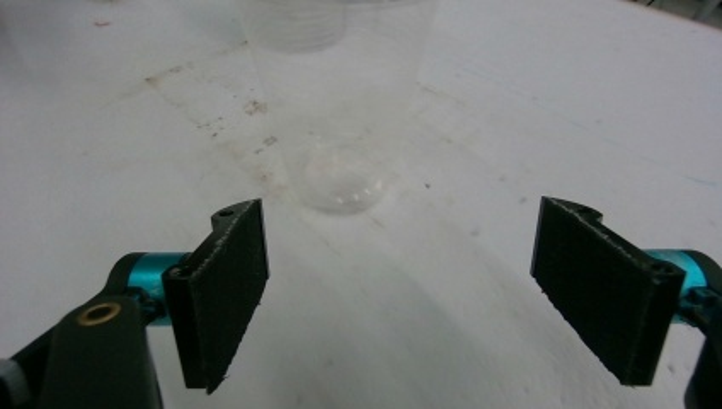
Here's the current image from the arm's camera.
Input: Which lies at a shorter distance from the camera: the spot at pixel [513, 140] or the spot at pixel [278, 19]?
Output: The spot at pixel [513, 140]
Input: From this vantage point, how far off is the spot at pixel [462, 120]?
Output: 21.0 cm
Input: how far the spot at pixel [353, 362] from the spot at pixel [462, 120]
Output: 14.6 cm
